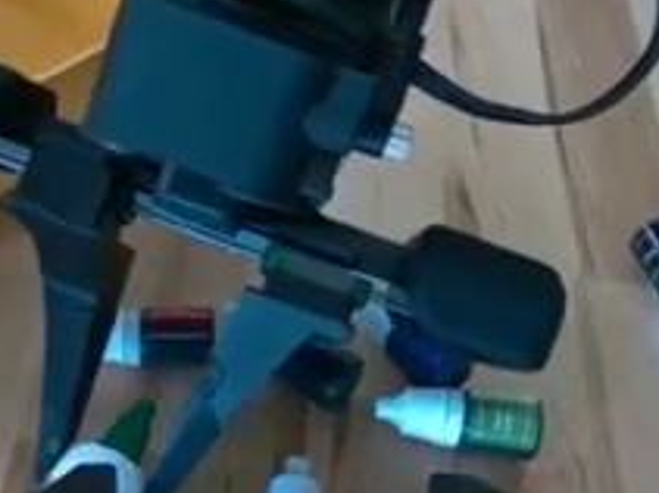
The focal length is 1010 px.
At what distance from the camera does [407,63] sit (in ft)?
0.840

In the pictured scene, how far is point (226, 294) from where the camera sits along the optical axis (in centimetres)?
35.3

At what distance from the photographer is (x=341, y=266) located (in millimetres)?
264

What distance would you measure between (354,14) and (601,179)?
0.651 feet

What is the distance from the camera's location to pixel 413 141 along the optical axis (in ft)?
1.385

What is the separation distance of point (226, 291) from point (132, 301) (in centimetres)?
3.3

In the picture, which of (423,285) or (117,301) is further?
(117,301)

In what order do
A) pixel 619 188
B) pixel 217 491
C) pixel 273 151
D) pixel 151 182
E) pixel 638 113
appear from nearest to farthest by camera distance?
pixel 273 151, pixel 151 182, pixel 217 491, pixel 619 188, pixel 638 113

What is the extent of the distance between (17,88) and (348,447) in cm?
14.5

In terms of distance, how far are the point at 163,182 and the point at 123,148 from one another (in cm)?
2.0

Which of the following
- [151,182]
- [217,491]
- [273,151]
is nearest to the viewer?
[273,151]

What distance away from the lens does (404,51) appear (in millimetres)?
256

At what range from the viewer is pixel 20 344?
0.328 metres

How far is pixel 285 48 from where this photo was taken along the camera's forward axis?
0.236 m

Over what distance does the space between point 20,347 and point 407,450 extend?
13.1 centimetres

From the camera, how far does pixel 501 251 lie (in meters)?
0.265

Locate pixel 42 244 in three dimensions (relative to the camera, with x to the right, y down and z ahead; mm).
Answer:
(-76, -1, 261)

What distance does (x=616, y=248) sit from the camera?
15.31 inches

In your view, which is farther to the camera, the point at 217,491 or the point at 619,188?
the point at 619,188

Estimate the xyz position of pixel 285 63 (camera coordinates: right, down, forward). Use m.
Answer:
(-0.011, -0.041, 0.236)

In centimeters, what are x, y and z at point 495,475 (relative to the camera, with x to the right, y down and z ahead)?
(5.0, 7.0, 31.2)

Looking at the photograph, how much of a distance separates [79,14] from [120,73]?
197 mm

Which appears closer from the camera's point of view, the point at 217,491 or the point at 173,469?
the point at 173,469
